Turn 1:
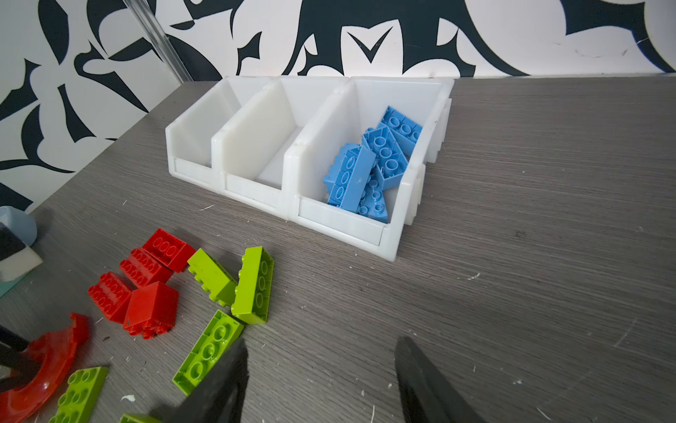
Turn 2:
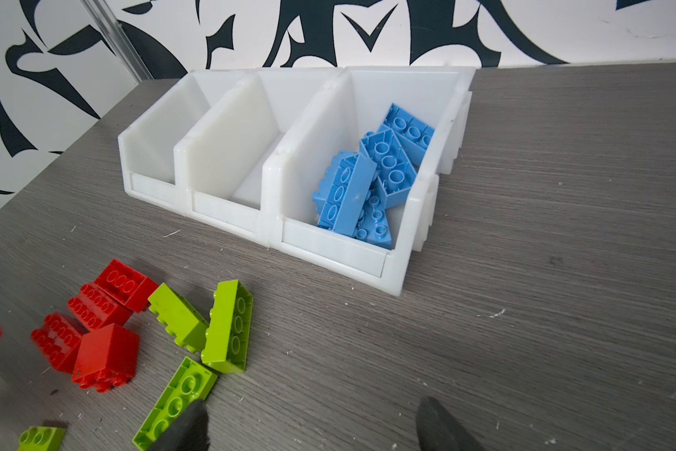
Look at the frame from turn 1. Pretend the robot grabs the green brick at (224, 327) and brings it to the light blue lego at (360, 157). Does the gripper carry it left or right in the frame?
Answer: right
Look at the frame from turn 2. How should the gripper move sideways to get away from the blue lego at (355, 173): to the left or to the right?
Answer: left
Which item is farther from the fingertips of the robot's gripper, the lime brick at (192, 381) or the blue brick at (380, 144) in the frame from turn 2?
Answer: blue brick
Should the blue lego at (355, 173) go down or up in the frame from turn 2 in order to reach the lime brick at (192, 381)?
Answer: down
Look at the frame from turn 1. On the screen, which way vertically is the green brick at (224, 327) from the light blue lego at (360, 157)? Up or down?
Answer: down
